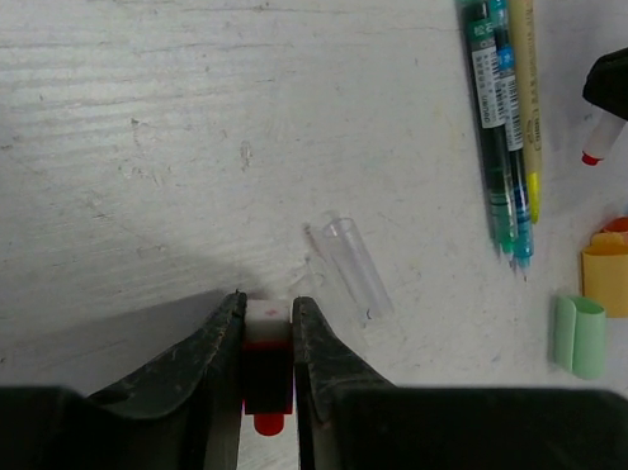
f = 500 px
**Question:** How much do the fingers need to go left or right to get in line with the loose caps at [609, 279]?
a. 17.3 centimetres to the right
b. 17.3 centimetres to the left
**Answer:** a. 17.3 centimetres to the right

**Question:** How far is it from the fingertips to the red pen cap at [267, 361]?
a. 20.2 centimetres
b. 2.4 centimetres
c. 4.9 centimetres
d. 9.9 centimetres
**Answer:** b. 2.4 centimetres

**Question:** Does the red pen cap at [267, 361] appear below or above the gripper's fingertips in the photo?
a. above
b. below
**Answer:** b. below

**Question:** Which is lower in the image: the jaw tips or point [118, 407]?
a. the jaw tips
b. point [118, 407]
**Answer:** b. point [118, 407]

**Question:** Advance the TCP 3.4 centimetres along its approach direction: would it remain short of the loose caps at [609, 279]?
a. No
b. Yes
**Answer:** b. Yes

